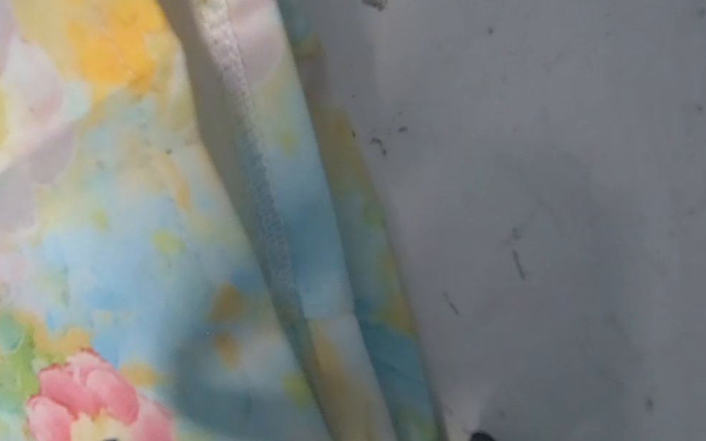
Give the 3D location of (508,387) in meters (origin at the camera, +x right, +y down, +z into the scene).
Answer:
(0.029, 0.030, 0.102)

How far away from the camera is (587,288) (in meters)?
0.10

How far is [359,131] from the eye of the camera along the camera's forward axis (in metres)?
0.11

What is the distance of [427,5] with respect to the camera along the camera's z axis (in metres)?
0.10

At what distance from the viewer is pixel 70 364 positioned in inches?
4.41

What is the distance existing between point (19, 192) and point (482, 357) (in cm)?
10.5

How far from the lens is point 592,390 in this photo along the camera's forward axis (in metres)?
0.10

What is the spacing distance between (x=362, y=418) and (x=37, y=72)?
0.318 feet

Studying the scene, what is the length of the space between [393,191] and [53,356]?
0.293ft

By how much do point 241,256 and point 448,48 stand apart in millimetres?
59

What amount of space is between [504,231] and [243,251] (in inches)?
2.08

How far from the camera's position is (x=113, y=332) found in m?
0.11

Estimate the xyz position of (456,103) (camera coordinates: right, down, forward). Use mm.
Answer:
(20, -22, 101)

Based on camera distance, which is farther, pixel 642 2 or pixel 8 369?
pixel 8 369

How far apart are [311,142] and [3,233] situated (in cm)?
7.6

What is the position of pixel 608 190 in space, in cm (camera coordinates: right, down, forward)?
(4.5, -0.6, 9.6)

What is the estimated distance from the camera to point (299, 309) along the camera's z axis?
10.6 cm

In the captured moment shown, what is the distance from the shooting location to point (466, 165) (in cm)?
10.1

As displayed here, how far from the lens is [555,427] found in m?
0.10
